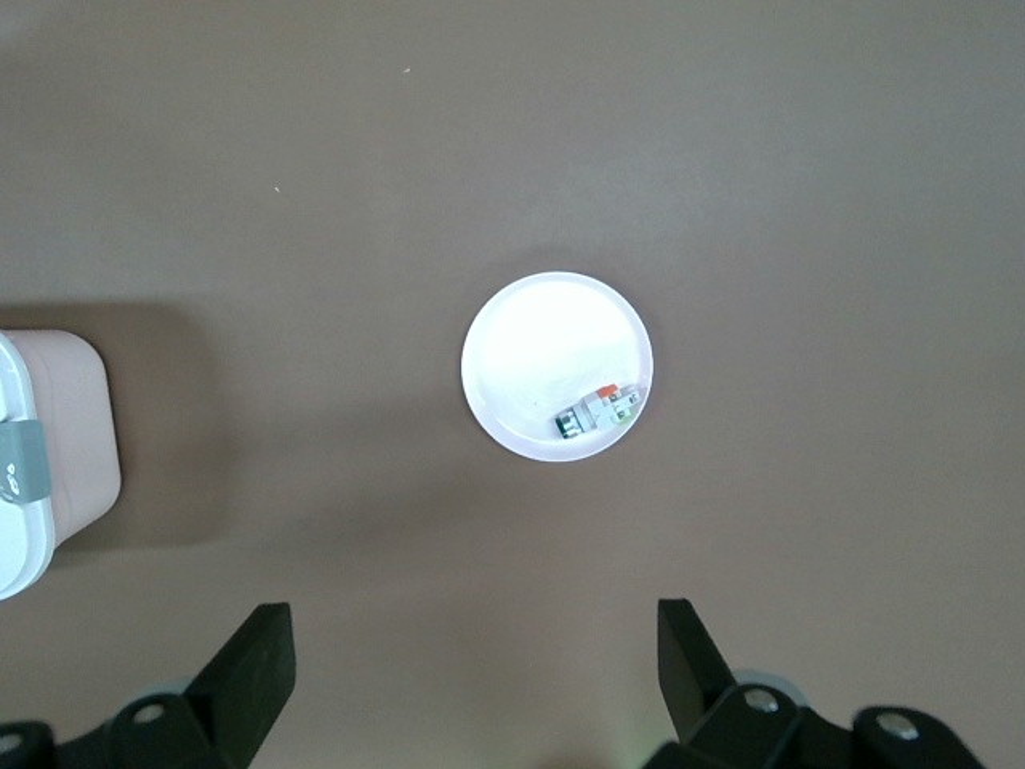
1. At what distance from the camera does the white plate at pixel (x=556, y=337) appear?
60.5 cm
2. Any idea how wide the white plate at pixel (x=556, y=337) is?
18.4 cm
